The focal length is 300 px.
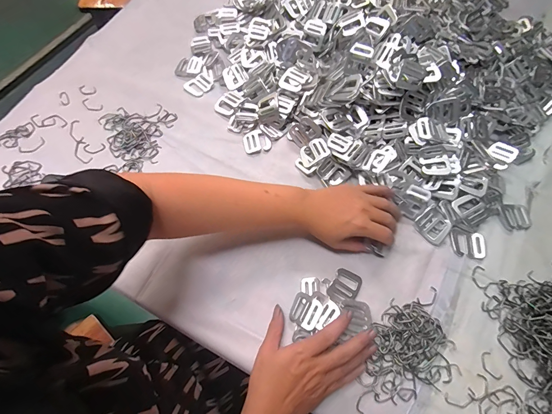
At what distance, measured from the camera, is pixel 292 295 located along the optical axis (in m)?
0.404

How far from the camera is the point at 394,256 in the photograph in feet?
1.414

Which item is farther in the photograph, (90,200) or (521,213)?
(521,213)

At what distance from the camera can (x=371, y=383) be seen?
0.366 meters

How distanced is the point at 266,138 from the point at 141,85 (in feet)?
0.819

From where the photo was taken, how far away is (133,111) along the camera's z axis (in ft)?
1.695

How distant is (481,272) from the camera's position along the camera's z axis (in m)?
0.424

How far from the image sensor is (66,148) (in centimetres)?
49.3

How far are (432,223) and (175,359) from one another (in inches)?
16.32

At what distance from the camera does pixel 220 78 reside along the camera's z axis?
1.796 ft

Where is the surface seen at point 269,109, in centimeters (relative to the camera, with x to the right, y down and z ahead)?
(-1.0, -16.4, 50.5)

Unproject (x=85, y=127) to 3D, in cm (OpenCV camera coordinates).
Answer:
(-32.0, -13.4, 50.6)

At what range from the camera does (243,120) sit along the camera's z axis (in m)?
0.512

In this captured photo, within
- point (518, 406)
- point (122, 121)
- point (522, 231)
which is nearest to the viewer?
point (518, 406)

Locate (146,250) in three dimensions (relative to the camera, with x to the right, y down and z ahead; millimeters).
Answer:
(-181, 61, 423)

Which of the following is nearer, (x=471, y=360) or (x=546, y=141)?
(x=471, y=360)

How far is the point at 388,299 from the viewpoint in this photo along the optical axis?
408 mm

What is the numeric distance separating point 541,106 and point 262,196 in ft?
1.752

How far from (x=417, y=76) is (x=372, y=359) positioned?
0.396m

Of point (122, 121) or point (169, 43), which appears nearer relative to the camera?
point (122, 121)

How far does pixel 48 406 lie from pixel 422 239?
0.442 m

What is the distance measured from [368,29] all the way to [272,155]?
25.8cm

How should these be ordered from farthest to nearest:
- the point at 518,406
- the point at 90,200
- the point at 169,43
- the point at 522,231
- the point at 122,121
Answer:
the point at 169,43 → the point at 122,121 → the point at 522,231 → the point at 518,406 → the point at 90,200
